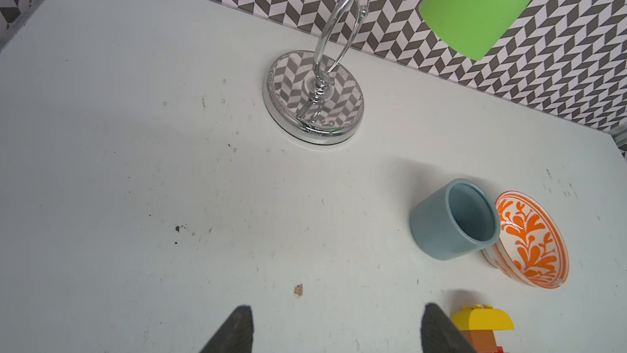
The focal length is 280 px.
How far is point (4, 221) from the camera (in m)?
0.232
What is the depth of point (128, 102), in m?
0.316
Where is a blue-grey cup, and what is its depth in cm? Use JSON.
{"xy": [442, 213], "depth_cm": 31.2}
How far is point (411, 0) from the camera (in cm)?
45.1
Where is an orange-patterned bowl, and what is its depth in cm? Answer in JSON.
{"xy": [529, 250], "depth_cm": 38.8}
